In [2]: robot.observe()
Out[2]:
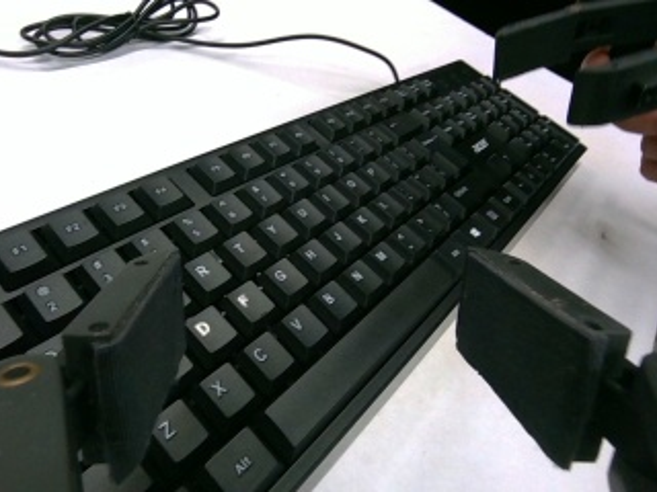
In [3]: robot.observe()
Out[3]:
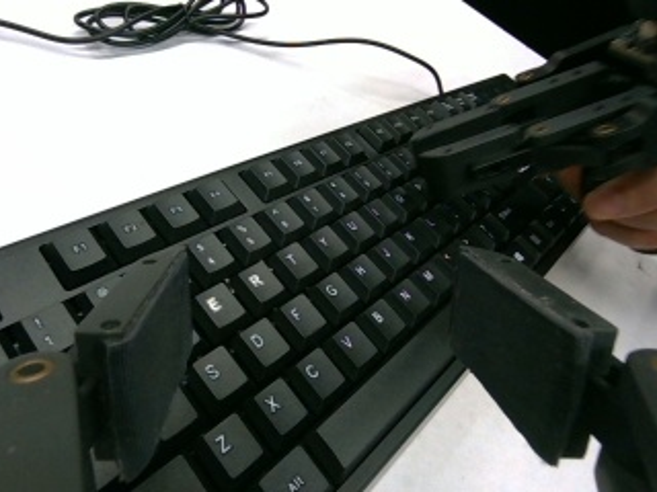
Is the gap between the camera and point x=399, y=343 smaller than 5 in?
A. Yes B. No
B
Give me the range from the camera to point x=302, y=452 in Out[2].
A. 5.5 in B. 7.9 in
A
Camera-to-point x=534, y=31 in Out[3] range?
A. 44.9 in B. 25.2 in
B
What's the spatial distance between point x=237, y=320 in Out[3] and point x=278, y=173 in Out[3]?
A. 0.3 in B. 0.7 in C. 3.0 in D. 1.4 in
C
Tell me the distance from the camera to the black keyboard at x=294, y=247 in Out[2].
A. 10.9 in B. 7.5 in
B
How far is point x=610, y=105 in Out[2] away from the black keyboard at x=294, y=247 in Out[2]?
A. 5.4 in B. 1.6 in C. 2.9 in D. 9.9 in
A
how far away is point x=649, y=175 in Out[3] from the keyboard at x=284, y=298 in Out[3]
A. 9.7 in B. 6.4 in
B
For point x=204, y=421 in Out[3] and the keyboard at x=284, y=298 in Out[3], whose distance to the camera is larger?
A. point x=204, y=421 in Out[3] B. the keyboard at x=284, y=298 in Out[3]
B
